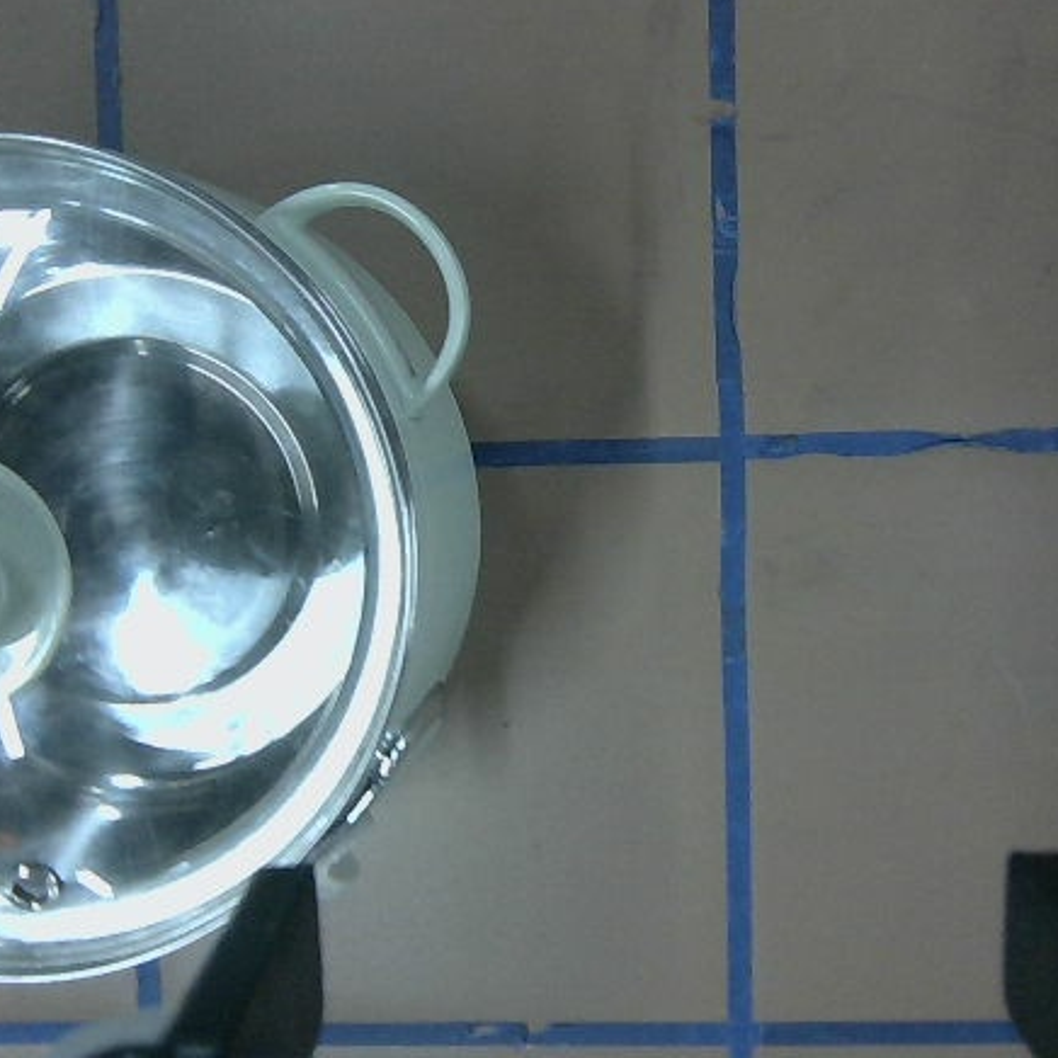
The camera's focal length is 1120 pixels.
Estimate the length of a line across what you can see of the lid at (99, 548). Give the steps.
Real span ≈ 23.8 cm
Opposite edges: (99, 154), (99, 969)
Span in the image = 969 − 154 = 815 px
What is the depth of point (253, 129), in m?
0.440
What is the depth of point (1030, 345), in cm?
43.5
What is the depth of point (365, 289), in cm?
34.0
